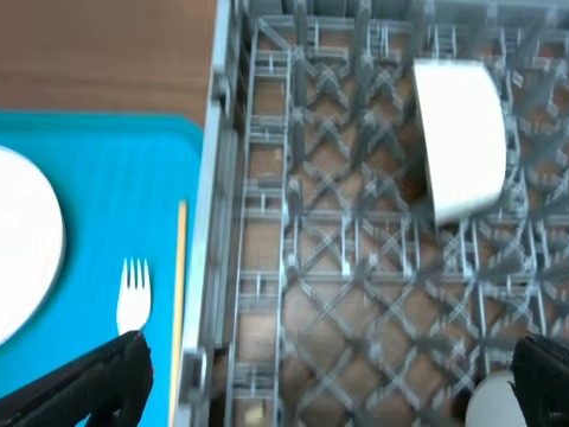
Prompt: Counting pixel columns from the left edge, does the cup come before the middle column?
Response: no

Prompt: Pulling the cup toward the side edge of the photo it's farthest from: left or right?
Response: left

